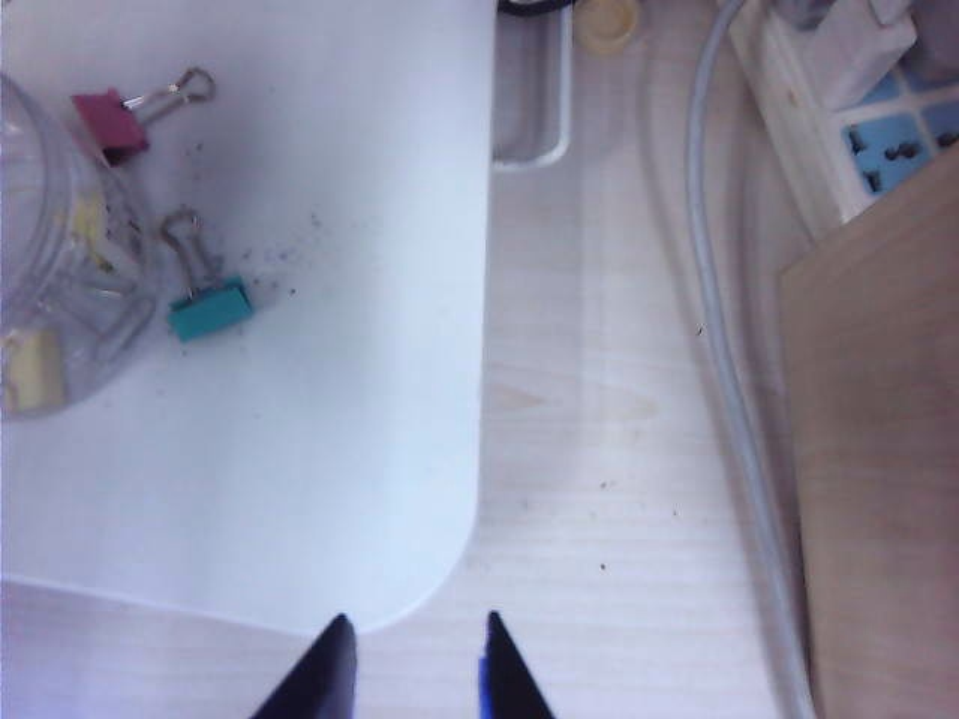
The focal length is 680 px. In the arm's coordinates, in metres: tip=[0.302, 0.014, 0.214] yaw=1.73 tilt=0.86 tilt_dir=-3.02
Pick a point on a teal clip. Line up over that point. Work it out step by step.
Teal clip: at (207, 307)
Going straight down, the gripper lands at: (451, 591)
Gap right in the picture ≈ -0.084 m
Gap up in the picture ≈ 0.091 m
Picture right, in the arm's axes = (cos(yaw), sin(yaw)) = (cos(1.73), sin(1.73)) = (-0.159, 0.987)
Picture up, in the arm's axes = (-sin(yaw), cos(yaw)) = (-0.987, -0.159)
Move = gap right * picture right + gap up * picture up = -0.084 * (-0.159, 0.987) + 0.091 * (-0.987, -0.159) = (-0.076, -0.097) m
New position = tip + move = (0.302, 0.014) + (-0.076, -0.097) = (0.226, -0.083) m
Length of the move = sqrt((-0.076)^2 + (-0.097)^2) = 0.123 m
Lined up to begin with (within 0.02 m)? 0.123 >= 0.02, so no
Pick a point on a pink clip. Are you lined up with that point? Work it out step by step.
Pink clip: at (113, 122)
Going straight down, the gripper lands at: (451, 591)
Gap right in the picture ≈ -0.127 m
Gap up in the picture ≈ 0.162 m
Picture right, in the arm's axes = (cos(yaw), sin(yaw)) = (cos(1.73), sin(1.73)) = (-0.159, 0.987)
Picture up, in the arm's axes = (-sin(yaw), cos(yaw)) = (-0.987, -0.159)
Move = gap right * picture right + gap up * picture up = -0.127 * (-0.159, 0.987) + 0.162 * (-0.987, -0.159) = (-0.140, -0.151) m
New position = tip + move = (0.302, 0.014) + (-0.140, -0.151) = (0.162, -0.137) m
Length of the move = sqrt((-0.140)^2 + (-0.151)^2) = 0.206 m
Lined up (within 0.02 m)? 0.206 >= 0.02, so no
